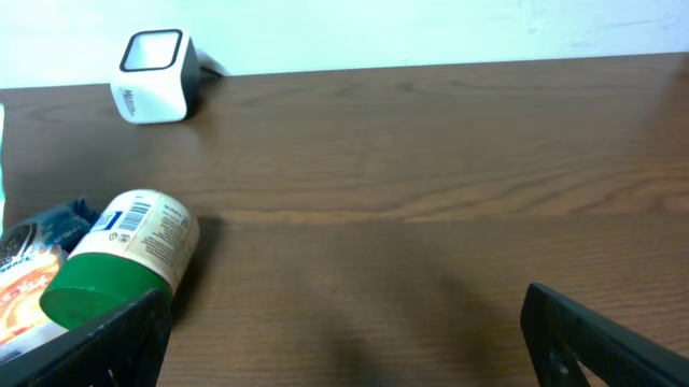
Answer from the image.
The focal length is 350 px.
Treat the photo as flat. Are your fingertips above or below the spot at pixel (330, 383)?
above
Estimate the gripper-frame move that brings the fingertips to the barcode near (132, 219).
13.1 centimetres to the left, 3.5 centimetres down and 11.8 centimetres forward
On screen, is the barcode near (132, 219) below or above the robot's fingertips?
above
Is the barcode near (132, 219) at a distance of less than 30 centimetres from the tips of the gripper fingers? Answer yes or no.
yes
